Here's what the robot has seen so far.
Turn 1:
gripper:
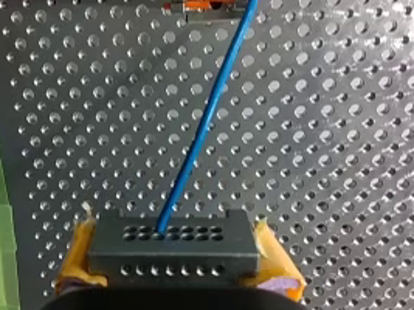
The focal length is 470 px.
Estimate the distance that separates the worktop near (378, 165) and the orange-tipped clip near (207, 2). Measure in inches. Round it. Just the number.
9
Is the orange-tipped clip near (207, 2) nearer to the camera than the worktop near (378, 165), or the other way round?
orange-tipped clip
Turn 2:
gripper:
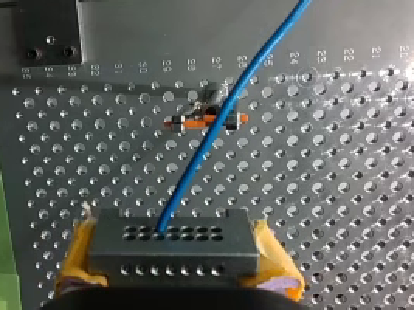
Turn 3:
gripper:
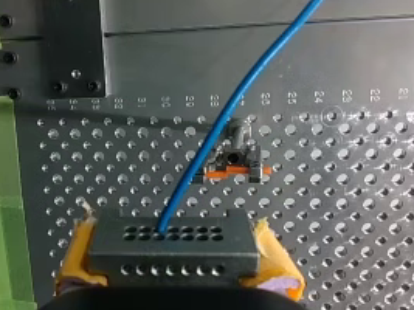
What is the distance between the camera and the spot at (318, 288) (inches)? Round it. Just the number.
16
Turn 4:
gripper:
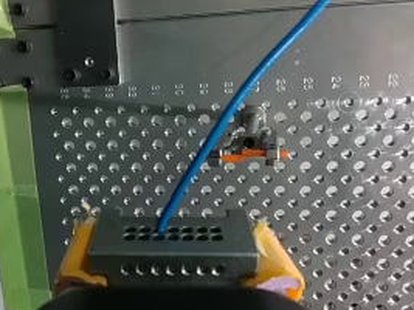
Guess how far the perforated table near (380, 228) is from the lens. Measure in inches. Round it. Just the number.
15
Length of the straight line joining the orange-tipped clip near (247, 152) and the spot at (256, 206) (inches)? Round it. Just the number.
7
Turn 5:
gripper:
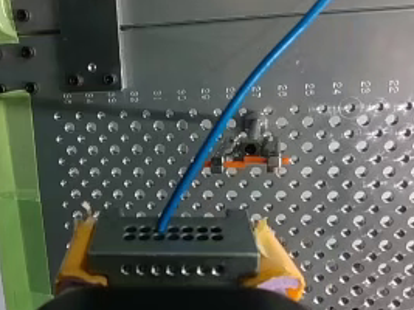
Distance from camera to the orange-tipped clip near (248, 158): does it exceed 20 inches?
no
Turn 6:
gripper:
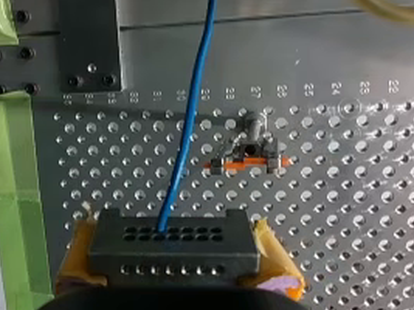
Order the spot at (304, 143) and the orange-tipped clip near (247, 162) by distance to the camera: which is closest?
orange-tipped clip near (247, 162)
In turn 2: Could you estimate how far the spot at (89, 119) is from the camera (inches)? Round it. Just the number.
15
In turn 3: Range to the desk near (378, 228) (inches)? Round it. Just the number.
15
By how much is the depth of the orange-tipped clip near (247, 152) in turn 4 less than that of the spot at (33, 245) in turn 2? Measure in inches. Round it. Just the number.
8
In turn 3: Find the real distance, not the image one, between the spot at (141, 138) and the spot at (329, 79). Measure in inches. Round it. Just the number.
6
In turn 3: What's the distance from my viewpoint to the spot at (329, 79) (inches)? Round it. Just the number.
14
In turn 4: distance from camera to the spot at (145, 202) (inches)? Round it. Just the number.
16
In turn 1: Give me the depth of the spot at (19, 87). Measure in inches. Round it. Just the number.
15
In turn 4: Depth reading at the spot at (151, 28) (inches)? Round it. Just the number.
15
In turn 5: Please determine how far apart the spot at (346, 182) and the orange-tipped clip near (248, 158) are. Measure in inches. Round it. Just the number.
7
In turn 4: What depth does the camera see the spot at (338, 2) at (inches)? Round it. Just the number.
14
